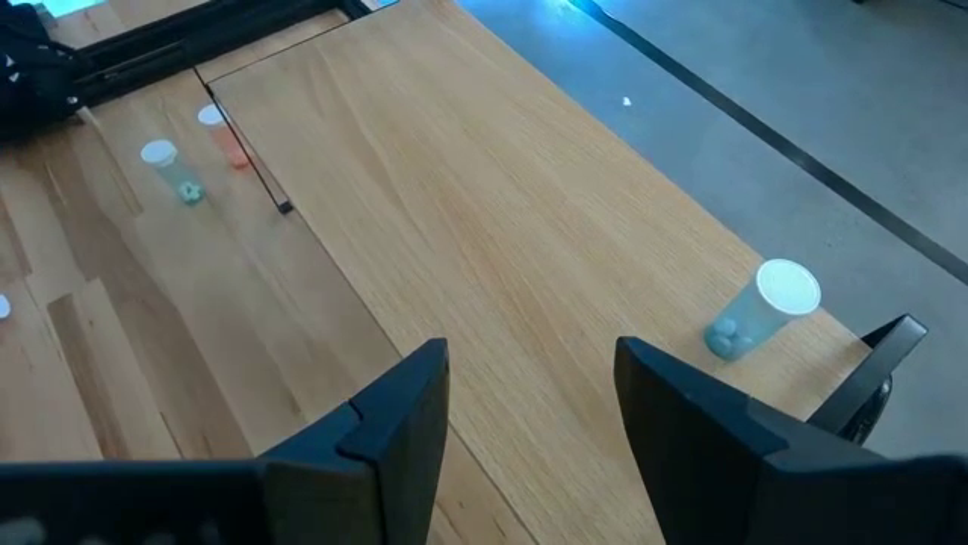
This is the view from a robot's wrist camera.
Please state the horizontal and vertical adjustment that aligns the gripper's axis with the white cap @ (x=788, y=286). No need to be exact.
11 cm right / 2 cm down.

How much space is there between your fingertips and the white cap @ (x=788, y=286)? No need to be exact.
15 cm.

